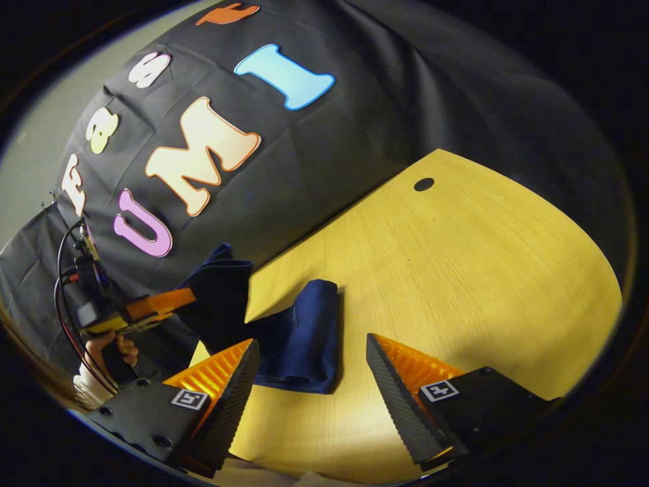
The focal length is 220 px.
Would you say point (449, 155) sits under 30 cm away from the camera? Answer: no
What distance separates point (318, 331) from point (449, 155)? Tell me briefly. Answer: Roughly 58.3 cm in a straight line.
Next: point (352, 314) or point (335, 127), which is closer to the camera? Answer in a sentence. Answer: It's point (352, 314).
